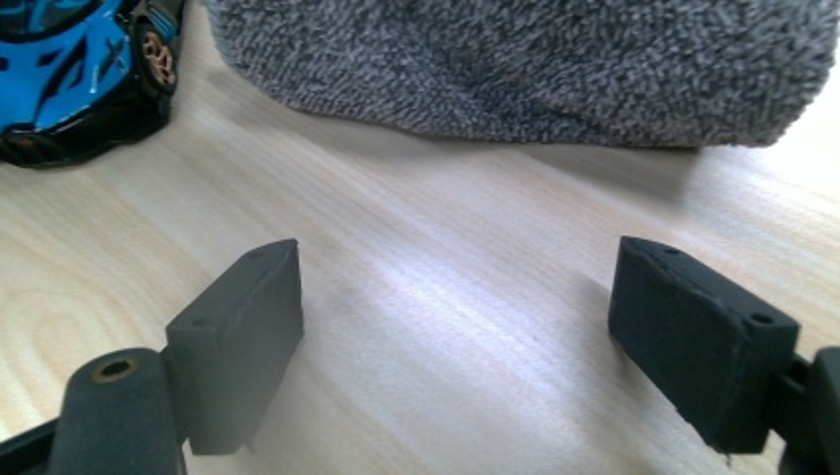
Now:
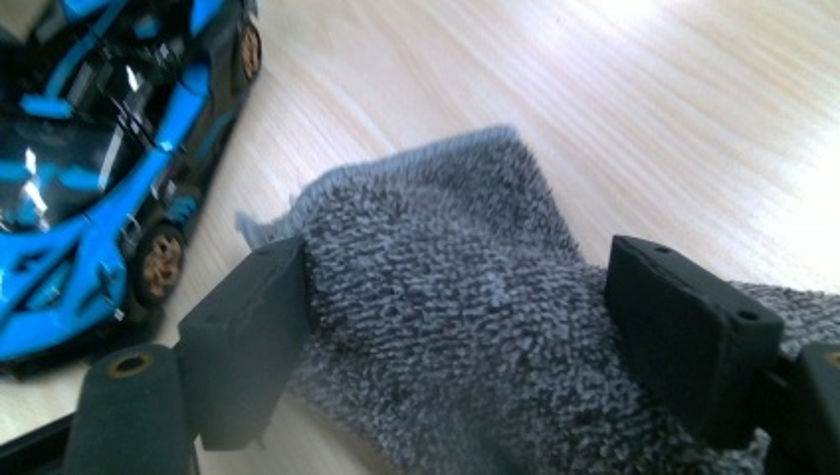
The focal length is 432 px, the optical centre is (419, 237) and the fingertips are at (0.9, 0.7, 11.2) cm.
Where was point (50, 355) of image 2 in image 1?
[88, 125]
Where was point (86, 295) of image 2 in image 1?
[102, 64]
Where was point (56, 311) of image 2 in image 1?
[80, 84]
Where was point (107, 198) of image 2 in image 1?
[98, 6]
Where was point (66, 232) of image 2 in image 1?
[72, 36]
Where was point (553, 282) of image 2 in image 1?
out of view
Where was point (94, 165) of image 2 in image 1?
out of view
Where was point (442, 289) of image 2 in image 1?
out of view
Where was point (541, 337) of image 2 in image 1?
out of view
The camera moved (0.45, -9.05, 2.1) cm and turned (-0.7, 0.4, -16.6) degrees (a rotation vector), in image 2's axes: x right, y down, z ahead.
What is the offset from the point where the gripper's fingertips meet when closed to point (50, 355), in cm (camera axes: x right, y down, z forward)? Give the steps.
Same point in image 1: (88, 125)
Lens distortion: small
Without the rotation = (88, 125) rotated by (0.7, -0.4, 16.6) degrees = (129, 27)
Parallax in y = 27 - 355 = -328 px
Pixels from centre = 27 - 237 = -210 px
Depth = (focal length · move down - pixels from centre · move ahead) / parallax = (432 · (-9.05) - (-210) · 2.1) / (-328) = (-3909.6 - (-441)) / (-328) = -3468.6 / (-328) = 10.6 cm
Right of the camera = (x - centre x) · depth / focal length = (50 - 419) · 10.6 / 432 = -9.1 cm
Down from the camera = (y - centre y) · depth / focal length = (355 - 237) · 10.6 / 432 = 2.9 cm
Offset = (right, down, depth) - fingertips = (-9.1, 2.9, 10.6) - (0.9, 0.7, 11.2) = (-10.0, 2.2, -0.6) cm
Between the fingers? no
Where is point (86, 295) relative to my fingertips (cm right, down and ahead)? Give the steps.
Same point in image 1: (102, 64)
Lens distortion: small
Without the rotation = (102, 64) rotated by (0.7, -0.4, 16.6) degrees = (160, -28)
Parallax in y = -28 - 295 = -323 px
Pixels from centre = -28 - 237 = -265 px
Depth = (focal length · move down - pixels from centre · move ahead) / parallax = (432 · (-9.05) - (-265) · 2.1) / (-323) = (-3909.6 - (-556.5)) / (-323) = -3353.1 / (-323) = 10.4 cm
Right of the camera = (x - centre x) · depth / focal length = (86 - 419) · 10.4 / 432 = -8.0 cm
Down from the camera = (y - centre y) · depth / focal length = (295 - 237) · 10.4 / 432 = 1.4 cm
Offset = (right, down, depth) - fingertips = (-8.0, 1.4, 10.4) - (0.9, 0.7, 11.2) = (-8.9, 0.7, -0.8) cm
Between the fingers? no
